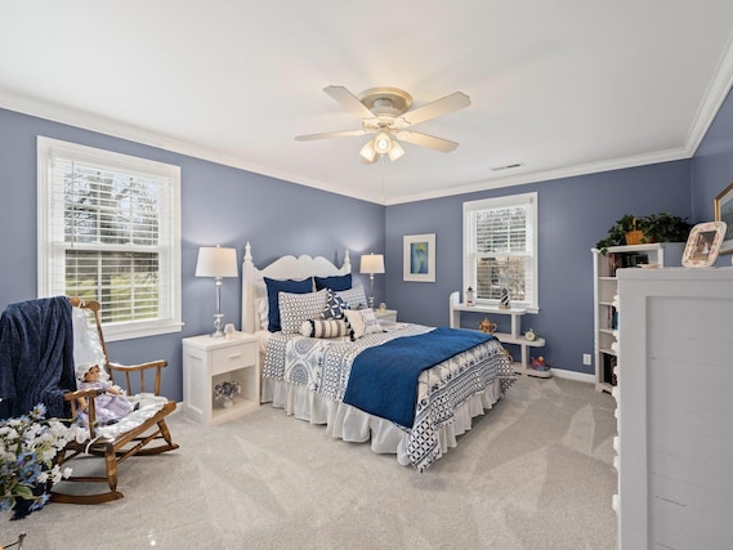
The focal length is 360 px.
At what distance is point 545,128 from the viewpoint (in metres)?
3.06

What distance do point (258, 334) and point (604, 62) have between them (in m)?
3.50

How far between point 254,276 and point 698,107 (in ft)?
13.3

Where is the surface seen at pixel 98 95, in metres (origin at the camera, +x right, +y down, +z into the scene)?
(-1.83, -1.22, 2.42)

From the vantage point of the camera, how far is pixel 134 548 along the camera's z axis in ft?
5.57

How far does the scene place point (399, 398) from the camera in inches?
95.4

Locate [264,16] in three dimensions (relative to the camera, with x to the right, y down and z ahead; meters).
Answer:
(-0.48, -1.23, 1.70)

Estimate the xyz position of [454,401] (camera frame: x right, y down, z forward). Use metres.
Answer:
(0.64, 0.93, 2.66)

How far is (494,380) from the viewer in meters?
3.41

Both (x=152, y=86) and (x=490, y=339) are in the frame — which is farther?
(x=490, y=339)

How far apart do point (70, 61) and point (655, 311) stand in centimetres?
300

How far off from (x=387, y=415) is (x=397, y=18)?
230 cm

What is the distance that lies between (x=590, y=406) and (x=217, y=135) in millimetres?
4251

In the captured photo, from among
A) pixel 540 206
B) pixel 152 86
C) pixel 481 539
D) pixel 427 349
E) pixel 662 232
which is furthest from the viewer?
pixel 540 206

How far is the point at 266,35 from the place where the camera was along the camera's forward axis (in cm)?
183

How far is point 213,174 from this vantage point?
3618mm

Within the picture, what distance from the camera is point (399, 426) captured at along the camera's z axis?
2.43 m

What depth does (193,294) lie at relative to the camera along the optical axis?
3.47 meters

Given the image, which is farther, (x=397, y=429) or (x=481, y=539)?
(x=397, y=429)

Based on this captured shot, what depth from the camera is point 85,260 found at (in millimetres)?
2824

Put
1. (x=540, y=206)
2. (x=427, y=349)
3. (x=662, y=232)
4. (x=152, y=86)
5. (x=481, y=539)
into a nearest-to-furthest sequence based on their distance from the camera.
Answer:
(x=481, y=539)
(x=152, y=86)
(x=427, y=349)
(x=662, y=232)
(x=540, y=206)

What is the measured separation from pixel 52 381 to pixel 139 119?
1.99 metres

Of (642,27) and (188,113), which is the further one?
(188,113)
